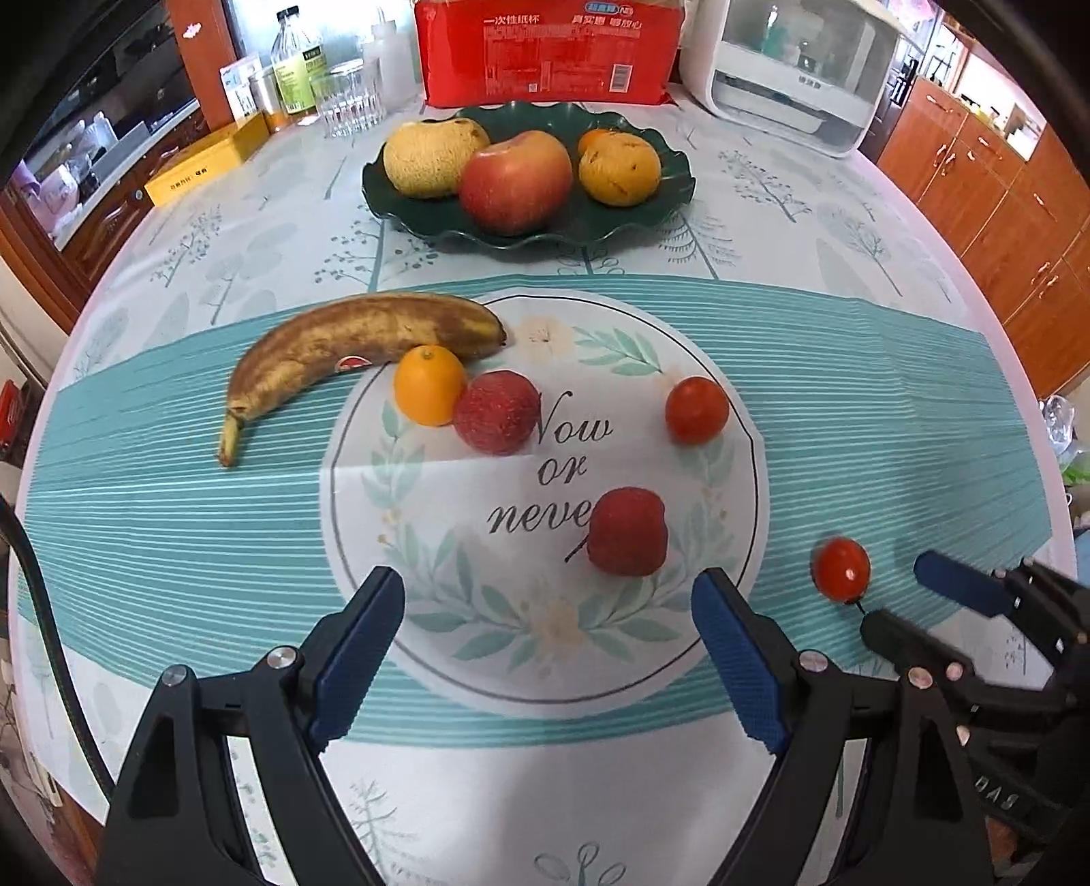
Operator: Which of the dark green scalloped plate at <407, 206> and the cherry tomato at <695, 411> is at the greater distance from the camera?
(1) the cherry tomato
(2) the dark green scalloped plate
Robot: 2
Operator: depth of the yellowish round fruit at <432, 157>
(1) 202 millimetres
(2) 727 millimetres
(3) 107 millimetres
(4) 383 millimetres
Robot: 1
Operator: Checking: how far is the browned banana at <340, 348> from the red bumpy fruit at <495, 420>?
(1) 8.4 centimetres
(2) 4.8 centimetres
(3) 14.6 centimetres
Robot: 1
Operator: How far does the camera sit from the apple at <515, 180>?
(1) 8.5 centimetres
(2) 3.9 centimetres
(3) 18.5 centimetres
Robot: 3
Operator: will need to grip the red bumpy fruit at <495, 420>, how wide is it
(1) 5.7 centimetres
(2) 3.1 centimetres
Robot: 2
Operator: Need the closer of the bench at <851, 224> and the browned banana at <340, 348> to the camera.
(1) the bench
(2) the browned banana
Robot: 2
